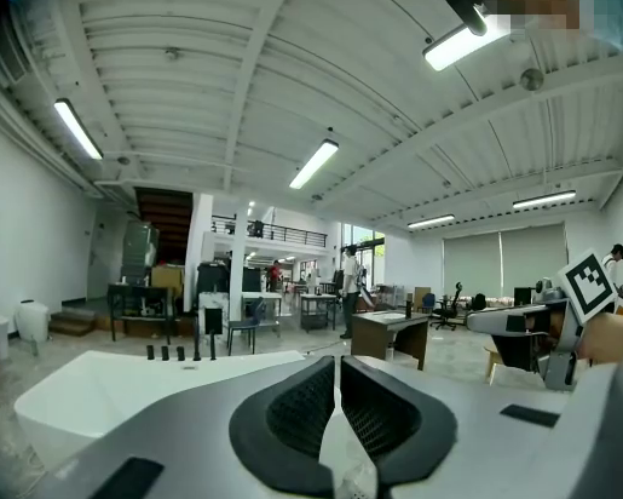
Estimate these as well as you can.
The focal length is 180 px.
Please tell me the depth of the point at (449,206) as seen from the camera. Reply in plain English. Looks like 2.97 m.
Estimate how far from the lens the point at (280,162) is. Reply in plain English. Around 2.75 m.
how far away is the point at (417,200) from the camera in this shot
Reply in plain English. The point at (417,200) sits about 3.40 m away.
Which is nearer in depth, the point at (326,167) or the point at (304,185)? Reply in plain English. The point at (326,167) is in front.
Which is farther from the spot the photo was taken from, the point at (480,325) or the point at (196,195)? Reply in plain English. The point at (196,195) is further.
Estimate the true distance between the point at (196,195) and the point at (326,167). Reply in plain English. My estimate is 2.58 m.
